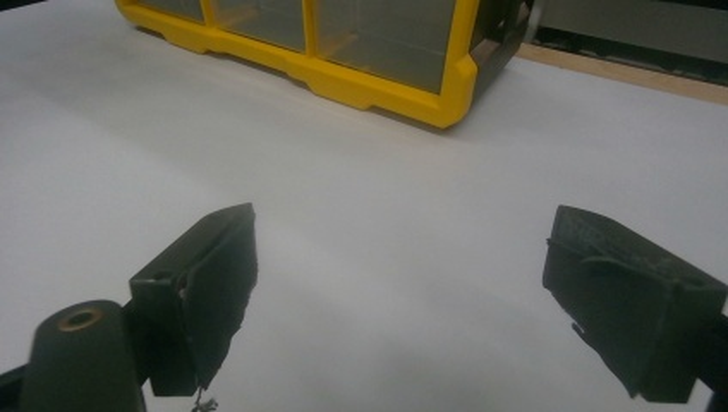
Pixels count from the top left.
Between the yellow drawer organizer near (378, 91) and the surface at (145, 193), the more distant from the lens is the yellow drawer organizer near (378, 91).
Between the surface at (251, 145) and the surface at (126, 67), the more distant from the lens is the surface at (126, 67).
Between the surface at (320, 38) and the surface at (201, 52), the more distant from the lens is the surface at (201, 52).
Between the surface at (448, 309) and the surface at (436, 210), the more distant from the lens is the surface at (436, 210).
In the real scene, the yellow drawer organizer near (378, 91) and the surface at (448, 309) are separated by 167 millimetres, point to point.
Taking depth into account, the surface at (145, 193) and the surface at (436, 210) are 177 millimetres apart.
